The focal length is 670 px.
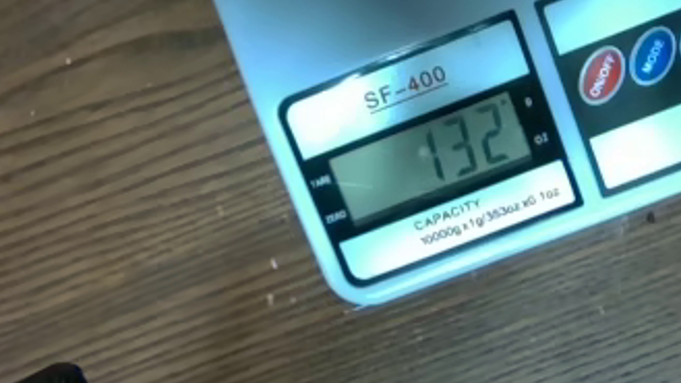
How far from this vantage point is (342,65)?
0.588 feet

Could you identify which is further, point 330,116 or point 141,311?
point 141,311

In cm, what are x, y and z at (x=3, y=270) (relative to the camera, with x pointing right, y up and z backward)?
(-10.3, -2.4, -22.2)

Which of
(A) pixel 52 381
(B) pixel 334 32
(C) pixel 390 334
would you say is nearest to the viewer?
(A) pixel 52 381

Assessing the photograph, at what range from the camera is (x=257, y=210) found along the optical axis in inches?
8.17

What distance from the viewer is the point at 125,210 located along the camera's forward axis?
214 mm

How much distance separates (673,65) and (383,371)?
0.12 meters

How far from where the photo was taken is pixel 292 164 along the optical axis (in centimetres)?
18.5

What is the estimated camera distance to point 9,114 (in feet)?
0.72

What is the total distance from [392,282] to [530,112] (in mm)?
60

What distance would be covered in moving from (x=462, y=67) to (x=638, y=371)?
0.10 meters

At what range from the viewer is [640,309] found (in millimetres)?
190

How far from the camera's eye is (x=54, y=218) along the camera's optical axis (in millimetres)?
218

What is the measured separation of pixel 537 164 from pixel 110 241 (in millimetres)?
130

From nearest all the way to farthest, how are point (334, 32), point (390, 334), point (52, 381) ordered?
point (52, 381) → point (334, 32) → point (390, 334)

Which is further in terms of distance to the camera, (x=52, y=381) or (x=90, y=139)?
(x=90, y=139)

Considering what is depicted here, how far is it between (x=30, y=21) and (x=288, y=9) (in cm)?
8.8

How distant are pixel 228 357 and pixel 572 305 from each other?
0.344 ft

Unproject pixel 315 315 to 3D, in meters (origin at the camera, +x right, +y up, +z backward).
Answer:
(-0.007, -0.037, -0.207)

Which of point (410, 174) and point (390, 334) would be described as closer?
point (410, 174)

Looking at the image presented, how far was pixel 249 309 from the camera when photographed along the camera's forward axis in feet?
0.69

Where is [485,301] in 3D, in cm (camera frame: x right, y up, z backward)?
(4.4, -3.3, -19.8)

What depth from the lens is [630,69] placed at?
0.556ft
